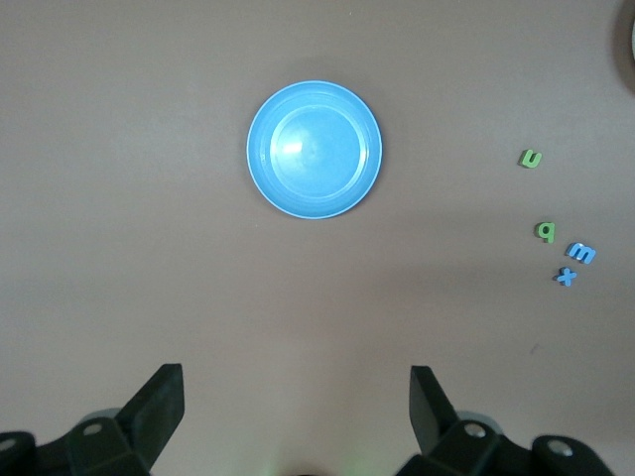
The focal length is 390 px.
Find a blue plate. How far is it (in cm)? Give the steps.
Pixel: (314, 139)
Opposite edges: (314, 80), (314, 218)
Apparent size = 218 - 80 = 138 px
Actual size ≈ 19.9 cm
Distance = focal length × actual size / apparent size = 390 × 19.9 / 138 = 56.2 cm
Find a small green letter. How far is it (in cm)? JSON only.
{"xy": [546, 230], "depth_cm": 59.7}
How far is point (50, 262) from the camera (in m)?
0.636
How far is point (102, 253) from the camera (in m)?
0.630
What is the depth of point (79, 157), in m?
0.604
